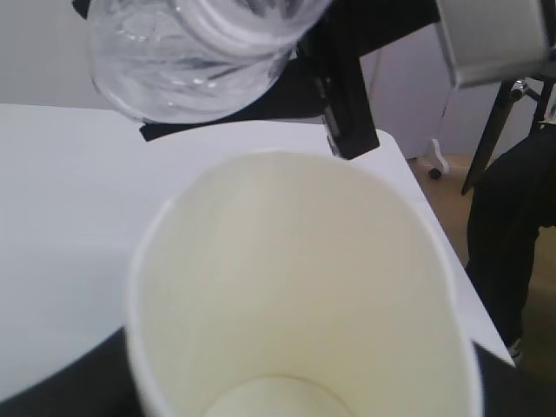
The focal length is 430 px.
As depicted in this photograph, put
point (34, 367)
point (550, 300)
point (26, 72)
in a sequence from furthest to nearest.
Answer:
point (550, 300) > point (26, 72) > point (34, 367)

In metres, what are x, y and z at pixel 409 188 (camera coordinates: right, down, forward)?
(0.119, -0.006, 0.386)

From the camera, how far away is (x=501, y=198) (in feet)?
2.35

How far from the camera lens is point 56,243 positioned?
0.964ft

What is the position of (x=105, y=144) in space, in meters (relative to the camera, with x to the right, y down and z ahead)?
(-0.170, -0.049, 0.423)

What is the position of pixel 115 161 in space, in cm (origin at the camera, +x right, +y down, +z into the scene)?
(-15.0, -3.1, 39.7)

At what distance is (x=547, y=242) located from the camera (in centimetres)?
139.4

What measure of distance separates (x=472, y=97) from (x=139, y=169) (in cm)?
147.3

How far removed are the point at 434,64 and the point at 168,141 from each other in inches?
50.29

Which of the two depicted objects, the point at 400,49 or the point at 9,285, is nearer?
the point at 9,285

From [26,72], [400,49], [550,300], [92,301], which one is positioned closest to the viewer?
[92,301]

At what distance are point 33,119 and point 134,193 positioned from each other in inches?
7.47

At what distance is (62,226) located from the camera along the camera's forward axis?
0.31 m

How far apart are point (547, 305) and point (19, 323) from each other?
128.0cm

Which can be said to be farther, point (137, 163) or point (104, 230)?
point (137, 163)

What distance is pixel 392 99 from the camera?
4.993 ft

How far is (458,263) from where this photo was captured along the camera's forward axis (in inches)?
11.96

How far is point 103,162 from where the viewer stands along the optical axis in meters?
0.39

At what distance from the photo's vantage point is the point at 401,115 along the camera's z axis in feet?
5.13

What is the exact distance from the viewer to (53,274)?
10.57 inches

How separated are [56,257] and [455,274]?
0.874 feet

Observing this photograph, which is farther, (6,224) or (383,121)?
(383,121)

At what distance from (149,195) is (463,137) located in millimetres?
1545
